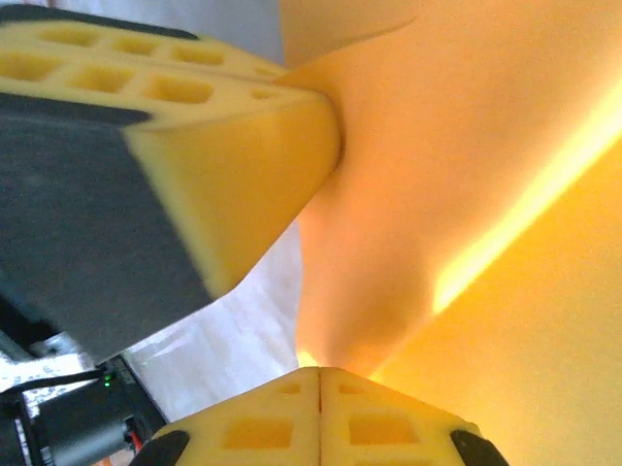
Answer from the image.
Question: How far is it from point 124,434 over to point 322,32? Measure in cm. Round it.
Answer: About 36 cm

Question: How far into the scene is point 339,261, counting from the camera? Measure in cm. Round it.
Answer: About 10 cm

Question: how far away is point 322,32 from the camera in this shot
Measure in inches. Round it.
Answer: About 3 in

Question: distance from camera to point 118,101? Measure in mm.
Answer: About 62 mm

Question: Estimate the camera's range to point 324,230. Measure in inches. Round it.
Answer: About 4 in

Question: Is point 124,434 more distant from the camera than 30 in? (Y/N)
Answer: N

